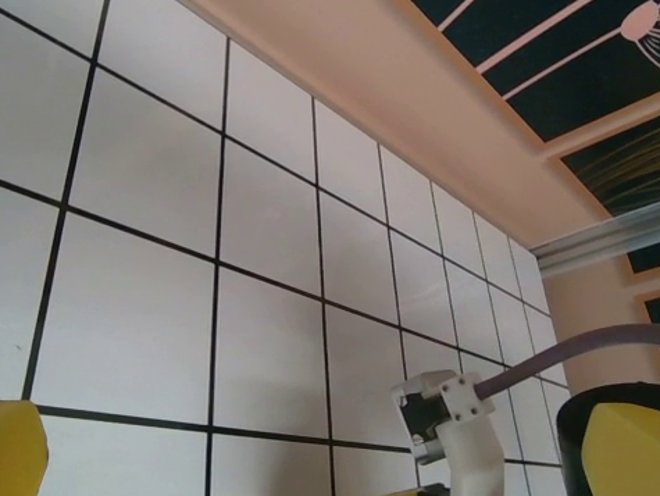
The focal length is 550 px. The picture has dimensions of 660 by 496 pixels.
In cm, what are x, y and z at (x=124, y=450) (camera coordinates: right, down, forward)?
(-9.8, 9.6, 25.9)

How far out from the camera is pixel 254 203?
15.34 inches

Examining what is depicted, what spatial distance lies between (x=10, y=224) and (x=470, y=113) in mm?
471

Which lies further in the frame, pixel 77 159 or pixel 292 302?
pixel 292 302

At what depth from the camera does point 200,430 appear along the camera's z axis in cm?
29.5

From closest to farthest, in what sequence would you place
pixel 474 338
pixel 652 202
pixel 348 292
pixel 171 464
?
pixel 171 464, pixel 348 292, pixel 474 338, pixel 652 202

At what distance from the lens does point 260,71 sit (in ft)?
1.48

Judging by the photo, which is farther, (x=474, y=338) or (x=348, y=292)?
(x=474, y=338)

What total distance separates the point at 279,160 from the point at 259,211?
0.06 metres

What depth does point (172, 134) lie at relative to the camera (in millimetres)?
350

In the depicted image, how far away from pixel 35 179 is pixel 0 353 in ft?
0.29

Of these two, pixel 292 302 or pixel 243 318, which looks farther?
pixel 292 302

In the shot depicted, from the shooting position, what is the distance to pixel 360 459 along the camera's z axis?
15.21 inches

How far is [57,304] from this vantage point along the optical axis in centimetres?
25.7

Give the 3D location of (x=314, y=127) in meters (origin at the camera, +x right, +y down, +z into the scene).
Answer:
(-0.014, -0.107, 0.484)

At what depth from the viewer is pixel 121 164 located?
31.1cm

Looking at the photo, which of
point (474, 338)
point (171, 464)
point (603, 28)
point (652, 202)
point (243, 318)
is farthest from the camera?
point (652, 202)

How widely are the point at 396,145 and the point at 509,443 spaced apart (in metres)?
0.33

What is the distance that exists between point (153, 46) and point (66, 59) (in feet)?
0.24

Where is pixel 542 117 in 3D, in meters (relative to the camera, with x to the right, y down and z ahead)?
(0.231, -0.143, 0.602)

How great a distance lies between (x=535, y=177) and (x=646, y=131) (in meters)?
0.13

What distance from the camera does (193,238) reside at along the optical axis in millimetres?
335

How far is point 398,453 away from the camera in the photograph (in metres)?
0.42
